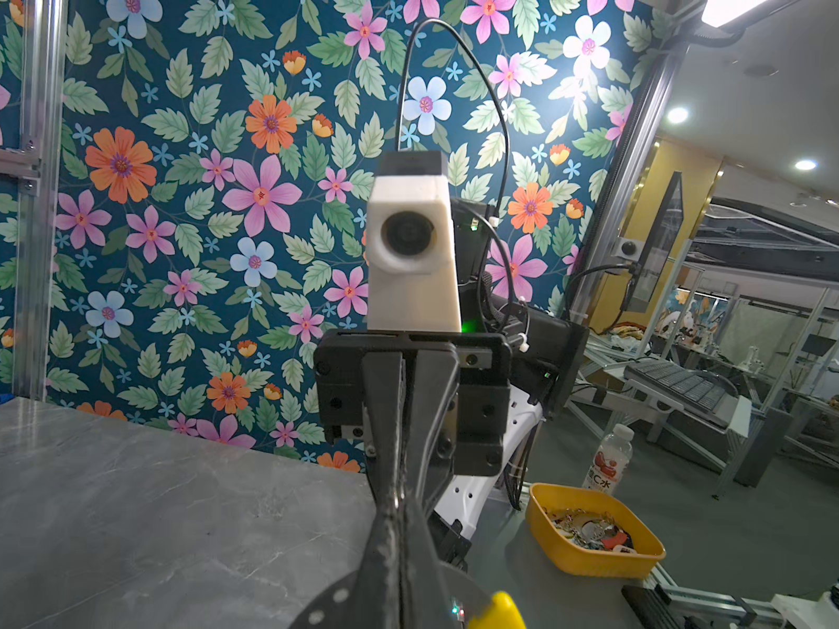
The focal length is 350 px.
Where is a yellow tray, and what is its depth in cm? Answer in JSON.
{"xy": [574, 560], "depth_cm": 62.3}
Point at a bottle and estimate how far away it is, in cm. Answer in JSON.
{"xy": [613, 455], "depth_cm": 83.0}
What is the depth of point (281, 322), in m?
0.724
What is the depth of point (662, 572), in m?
0.703
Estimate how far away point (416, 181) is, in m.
0.145
